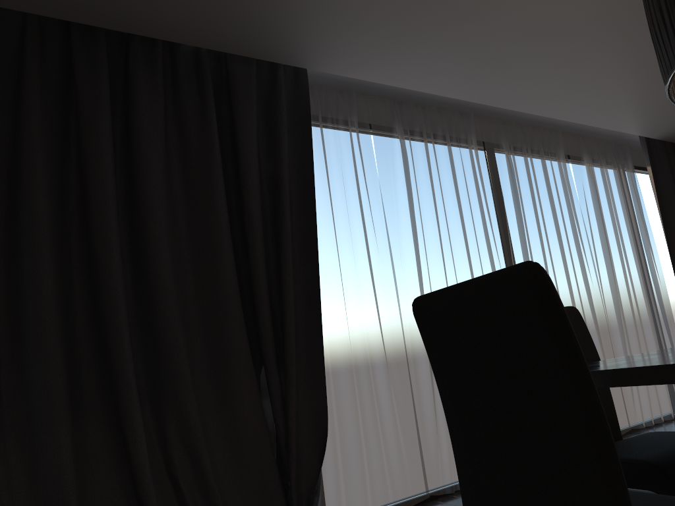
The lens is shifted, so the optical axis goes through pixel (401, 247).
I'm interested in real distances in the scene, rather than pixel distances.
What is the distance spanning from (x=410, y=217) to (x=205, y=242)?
1.47 meters

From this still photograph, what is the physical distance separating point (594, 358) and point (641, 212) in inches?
157

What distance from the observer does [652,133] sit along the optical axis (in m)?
5.12

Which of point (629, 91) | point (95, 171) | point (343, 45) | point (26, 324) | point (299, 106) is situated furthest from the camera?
point (629, 91)

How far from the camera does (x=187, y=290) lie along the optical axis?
2.84 m

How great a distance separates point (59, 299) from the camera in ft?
7.91

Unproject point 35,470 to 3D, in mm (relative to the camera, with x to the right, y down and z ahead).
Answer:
(-1380, 844, 2188)

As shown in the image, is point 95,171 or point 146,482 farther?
point 95,171

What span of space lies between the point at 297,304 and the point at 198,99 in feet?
3.97

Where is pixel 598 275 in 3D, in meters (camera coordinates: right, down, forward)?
(1.73, 0.25, 5.09)

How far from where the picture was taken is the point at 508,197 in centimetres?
466

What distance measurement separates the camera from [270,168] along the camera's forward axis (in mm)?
3268

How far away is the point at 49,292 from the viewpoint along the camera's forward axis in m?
2.36

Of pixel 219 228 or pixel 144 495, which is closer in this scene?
pixel 144 495

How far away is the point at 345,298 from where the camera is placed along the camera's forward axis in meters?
3.55

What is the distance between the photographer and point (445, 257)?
162 inches

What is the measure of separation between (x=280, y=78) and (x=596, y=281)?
10.5 feet

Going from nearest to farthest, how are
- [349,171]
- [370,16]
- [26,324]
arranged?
1. [26,324]
2. [370,16]
3. [349,171]

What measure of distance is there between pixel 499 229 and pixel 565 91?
1114 millimetres

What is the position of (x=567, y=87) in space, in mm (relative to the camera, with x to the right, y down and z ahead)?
(1128, -1083, 3939)

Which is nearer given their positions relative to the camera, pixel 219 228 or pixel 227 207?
pixel 219 228

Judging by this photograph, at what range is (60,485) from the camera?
218cm

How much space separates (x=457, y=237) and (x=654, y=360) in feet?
9.40
